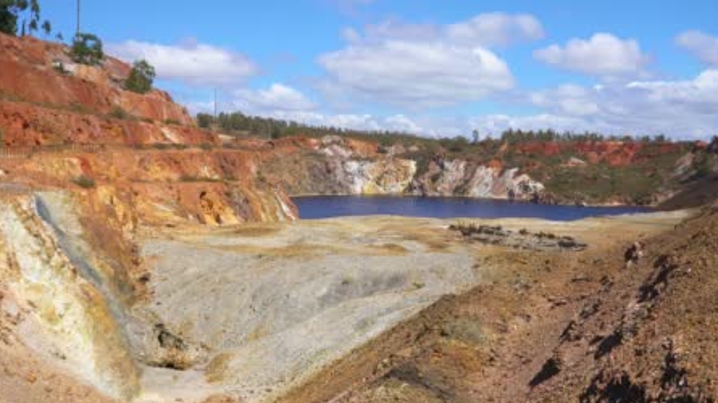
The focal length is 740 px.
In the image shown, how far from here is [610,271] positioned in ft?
90.2

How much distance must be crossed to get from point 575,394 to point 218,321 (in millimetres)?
18797

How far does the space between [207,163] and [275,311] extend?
44.2 metres

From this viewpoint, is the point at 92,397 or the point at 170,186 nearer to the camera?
the point at 92,397

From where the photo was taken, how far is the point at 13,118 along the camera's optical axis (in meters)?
56.6

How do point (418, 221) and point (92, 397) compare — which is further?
point (418, 221)

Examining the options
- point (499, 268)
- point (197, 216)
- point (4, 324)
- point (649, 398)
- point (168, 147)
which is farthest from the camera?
point (168, 147)

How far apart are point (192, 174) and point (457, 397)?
53.2 meters

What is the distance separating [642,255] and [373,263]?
44.5 ft

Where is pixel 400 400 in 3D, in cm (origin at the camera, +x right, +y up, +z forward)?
(104, -492, 1831)

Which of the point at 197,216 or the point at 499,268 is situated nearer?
the point at 499,268

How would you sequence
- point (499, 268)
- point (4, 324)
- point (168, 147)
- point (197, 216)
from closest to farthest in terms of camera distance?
point (4, 324) → point (499, 268) → point (197, 216) → point (168, 147)

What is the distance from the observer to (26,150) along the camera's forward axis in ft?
166

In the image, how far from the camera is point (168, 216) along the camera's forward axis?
5135 cm

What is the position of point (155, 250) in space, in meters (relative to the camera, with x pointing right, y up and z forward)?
(-10.96, -2.66, 40.34)

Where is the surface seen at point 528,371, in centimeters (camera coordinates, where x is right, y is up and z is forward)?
(450, -452, 1961)

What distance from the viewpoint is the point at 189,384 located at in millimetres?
25271

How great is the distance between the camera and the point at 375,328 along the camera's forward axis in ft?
89.2

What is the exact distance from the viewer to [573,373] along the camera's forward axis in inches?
682

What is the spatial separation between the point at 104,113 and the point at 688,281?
66785 mm

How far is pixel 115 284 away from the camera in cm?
3075

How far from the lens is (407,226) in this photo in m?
55.5

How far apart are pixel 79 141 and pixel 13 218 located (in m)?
40.8
